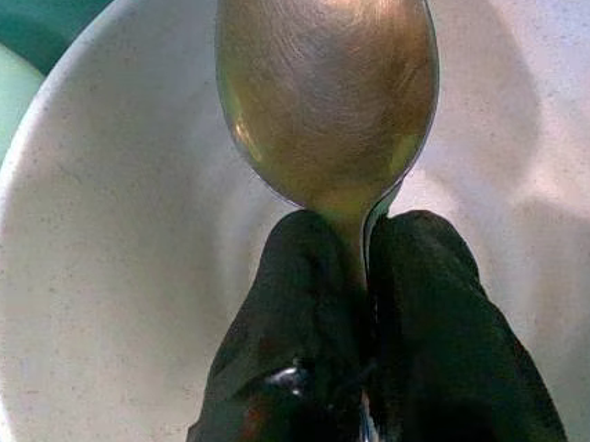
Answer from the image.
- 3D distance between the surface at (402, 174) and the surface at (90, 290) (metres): 0.07
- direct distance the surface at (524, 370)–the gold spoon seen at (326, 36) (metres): 0.06
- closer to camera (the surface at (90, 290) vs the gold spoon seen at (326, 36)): gold spoon seen at (326, 36)
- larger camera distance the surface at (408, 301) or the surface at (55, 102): surface at (55, 102)
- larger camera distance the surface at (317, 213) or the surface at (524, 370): surface at (317, 213)
